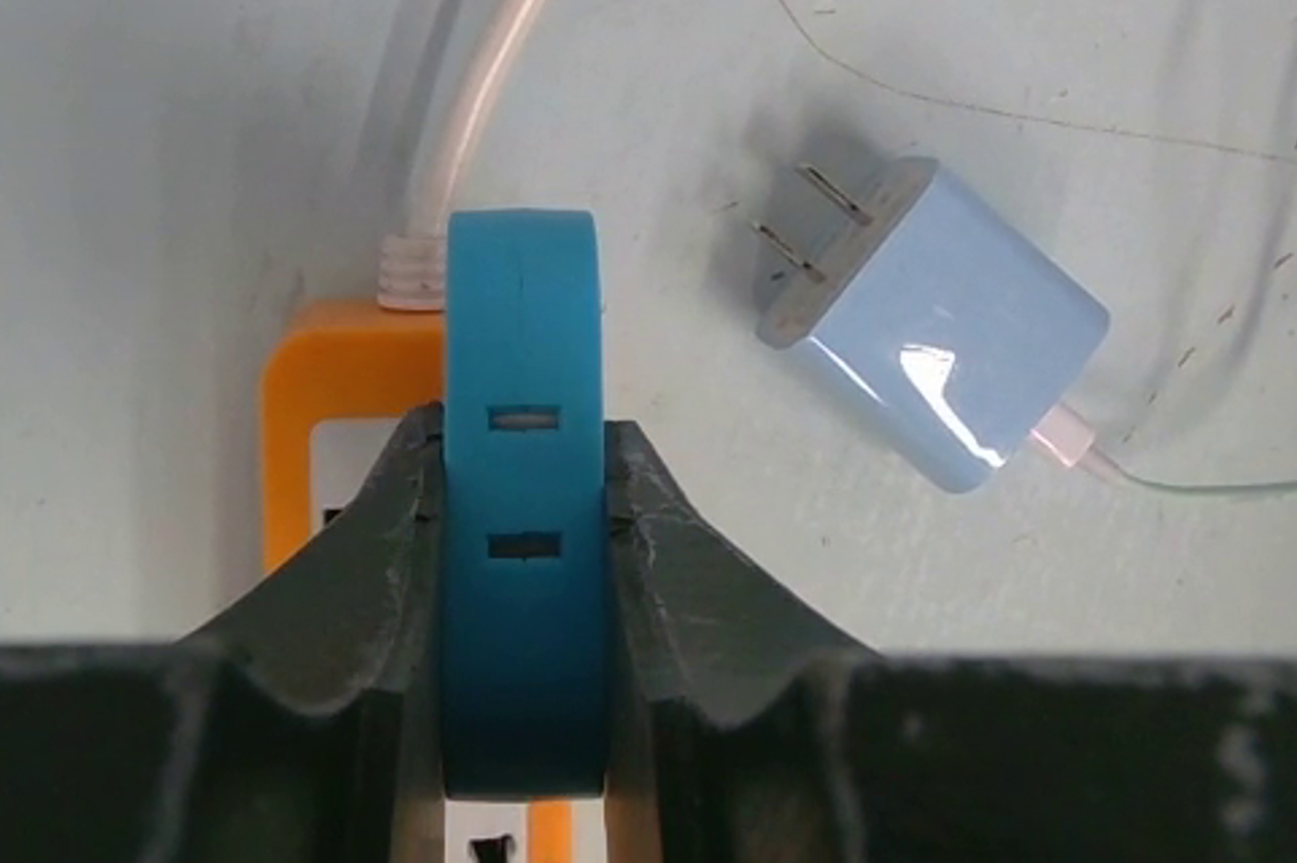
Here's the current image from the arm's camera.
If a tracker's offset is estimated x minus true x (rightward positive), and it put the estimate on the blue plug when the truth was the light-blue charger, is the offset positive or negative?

Negative

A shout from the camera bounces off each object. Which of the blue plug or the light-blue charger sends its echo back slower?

The light-blue charger

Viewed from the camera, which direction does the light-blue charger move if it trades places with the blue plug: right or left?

Left

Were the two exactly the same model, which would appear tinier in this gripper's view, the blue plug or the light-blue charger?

The light-blue charger

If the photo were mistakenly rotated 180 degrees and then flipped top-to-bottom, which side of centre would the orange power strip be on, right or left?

Right

